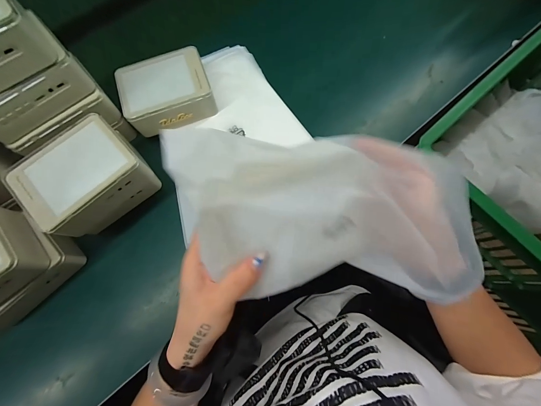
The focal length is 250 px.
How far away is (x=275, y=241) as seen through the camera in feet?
0.699

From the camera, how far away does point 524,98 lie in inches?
22.41

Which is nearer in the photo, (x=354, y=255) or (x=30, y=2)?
(x=354, y=255)

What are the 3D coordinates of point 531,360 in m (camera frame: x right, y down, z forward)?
(0.267, 0.162, 0.259)

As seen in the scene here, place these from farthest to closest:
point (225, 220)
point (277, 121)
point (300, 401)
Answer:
point (277, 121)
point (300, 401)
point (225, 220)

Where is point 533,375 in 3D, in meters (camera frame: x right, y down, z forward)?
(0.260, 0.170, 0.249)

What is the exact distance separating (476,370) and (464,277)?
12.9 cm

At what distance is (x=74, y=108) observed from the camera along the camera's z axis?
1.121 ft

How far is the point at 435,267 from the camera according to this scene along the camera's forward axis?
238 mm

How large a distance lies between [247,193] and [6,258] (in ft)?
1.019

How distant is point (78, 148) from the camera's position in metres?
0.336

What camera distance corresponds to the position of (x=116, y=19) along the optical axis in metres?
0.538

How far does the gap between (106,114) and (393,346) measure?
48.4cm

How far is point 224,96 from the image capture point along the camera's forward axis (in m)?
0.452

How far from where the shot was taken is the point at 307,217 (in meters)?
0.213

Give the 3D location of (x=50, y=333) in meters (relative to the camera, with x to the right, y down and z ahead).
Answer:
(-0.460, 0.274, 0.529)

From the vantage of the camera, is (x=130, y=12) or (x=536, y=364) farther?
(x=130, y=12)

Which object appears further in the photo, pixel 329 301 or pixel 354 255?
pixel 329 301

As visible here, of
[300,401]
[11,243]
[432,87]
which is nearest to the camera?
[300,401]

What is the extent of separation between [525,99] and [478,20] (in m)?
0.211

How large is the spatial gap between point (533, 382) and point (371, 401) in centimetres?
16.9

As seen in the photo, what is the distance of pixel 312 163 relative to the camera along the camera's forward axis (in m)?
0.209

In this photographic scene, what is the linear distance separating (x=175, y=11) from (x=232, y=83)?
0.931 ft
